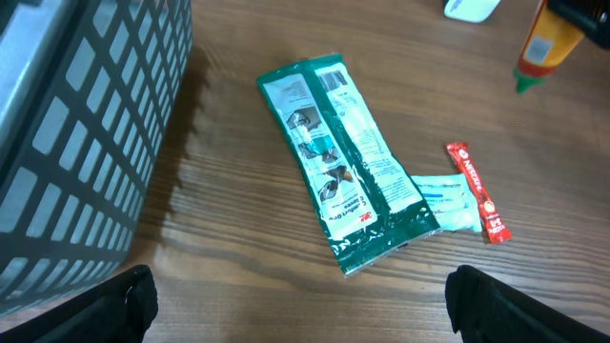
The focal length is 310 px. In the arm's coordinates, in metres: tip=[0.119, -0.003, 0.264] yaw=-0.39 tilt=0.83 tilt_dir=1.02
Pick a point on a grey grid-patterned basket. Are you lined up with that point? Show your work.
Grey grid-patterned basket: pixel (86, 146)
Spot straight below the gripper: (262, 286)
Error right in the image ≈ -0.125 m
Error up in the image ≈ 0.081 m
Image right, in the arm's axes = (cos(yaw), sin(yaw)) = (cos(-0.39), sin(-0.39)) = (0.925, -0.380)
Image up, in the arm's axes = (-sin(yaw), cos(yaw)) = (0.380, 0.925)
Move = error right × image right + error up × image up = -0.125 × (0.925, -0.380) + 0.081 × (0.380, 0.925) = (-0.085, 0.122) m
Target = tip + move = (0.119, -0.003) + (-0.085, 0.122) = (0.034, 0.119) m
Distance to move = √((-0.085)² + 0.122²) = 0.149 m
Lined up (within 0.02 m)? 0.149 ≥ 0.02, so no
